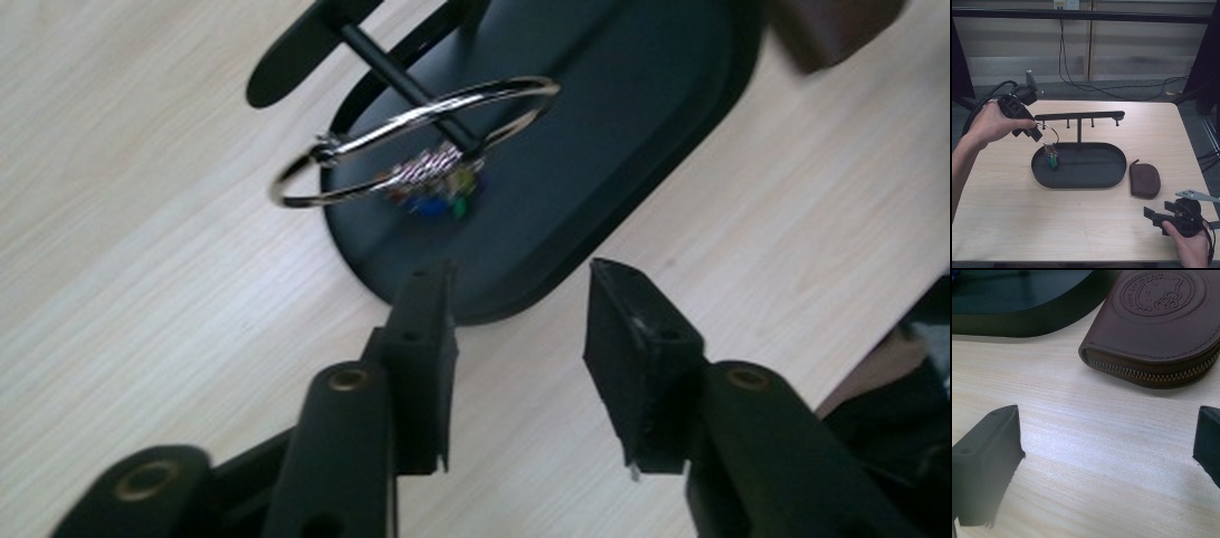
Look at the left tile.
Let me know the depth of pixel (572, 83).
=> It's about 29.6 centimeters away.
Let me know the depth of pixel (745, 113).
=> It's about 32.0 centimeters away.
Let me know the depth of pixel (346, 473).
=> It's about 5.3 centimeters away.
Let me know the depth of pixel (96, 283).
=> It's about 25.8 centimeters away.
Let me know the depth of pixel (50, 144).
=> It's about 25.2 centimeters away.
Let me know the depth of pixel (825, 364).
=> It's about 33.6 centimeters away.
